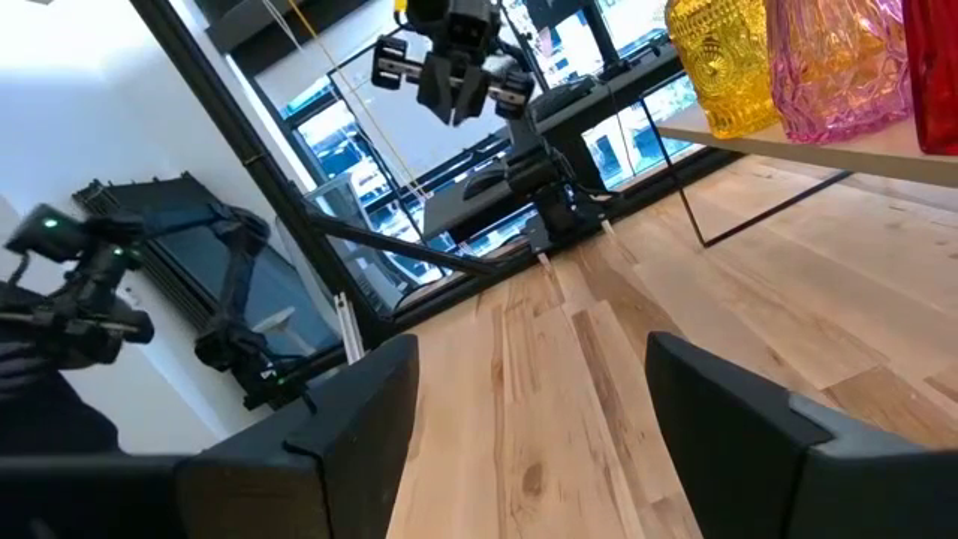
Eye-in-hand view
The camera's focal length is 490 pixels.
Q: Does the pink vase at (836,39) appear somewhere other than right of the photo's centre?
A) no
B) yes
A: A)
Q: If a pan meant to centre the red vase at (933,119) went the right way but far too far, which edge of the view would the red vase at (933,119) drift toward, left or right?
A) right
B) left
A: B)
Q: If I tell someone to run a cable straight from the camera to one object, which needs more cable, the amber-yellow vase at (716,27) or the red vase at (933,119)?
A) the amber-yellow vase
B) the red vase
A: A)
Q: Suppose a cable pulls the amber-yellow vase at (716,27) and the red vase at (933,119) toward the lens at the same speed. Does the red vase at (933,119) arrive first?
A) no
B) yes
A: B)
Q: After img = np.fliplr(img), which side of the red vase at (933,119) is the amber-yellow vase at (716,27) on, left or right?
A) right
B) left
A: A)
